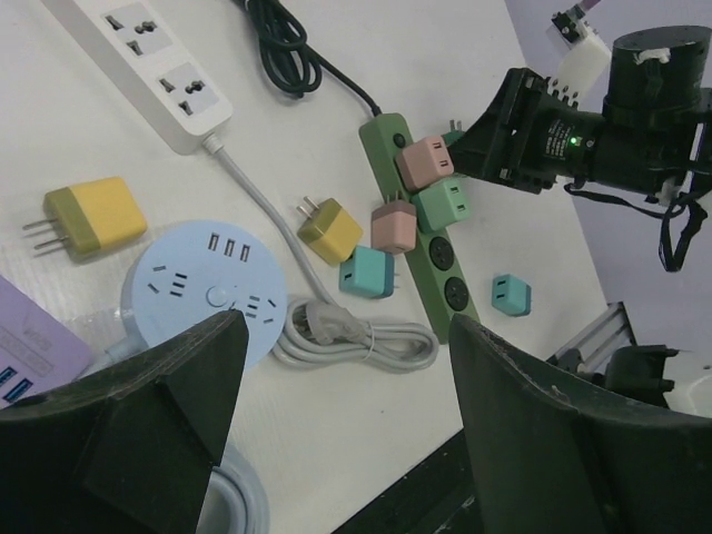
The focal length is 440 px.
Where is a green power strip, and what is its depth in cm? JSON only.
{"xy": [434, 264], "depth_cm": 44.0}
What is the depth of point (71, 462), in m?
0.061
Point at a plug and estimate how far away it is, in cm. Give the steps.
Pixel: (329, 233)
Opposite edges: (306, 208), (351, 253)
Span in the image = √((351 − 306)² + (253 − 208)²) = 64 px
Actual span ≈ 5.9 cm
Depth = focal length × actual span ÷ span in the image = 440 × 5.9 ÷ 64 = 40.6 cm
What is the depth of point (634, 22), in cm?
65.4
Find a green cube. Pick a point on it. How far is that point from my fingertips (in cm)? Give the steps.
Where the fingertips would meet: pixel (347, 318), depth ≈ 15.0 cm
Green cube: pixel (441, 205), depth ≈ 41.0 cm
Ahead = object depth − fingertip depth = 41.0 − 15.0 = 26.0 cm
Right of the fingertips ≈ 8.0 cm
Down from the fingertips ≈ -7.8 cm
Distance = √(ahead² + right² + down²) = √(26.0² + 8.0² + (-7.8)²) = 28.3 cm
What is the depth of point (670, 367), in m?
0.450
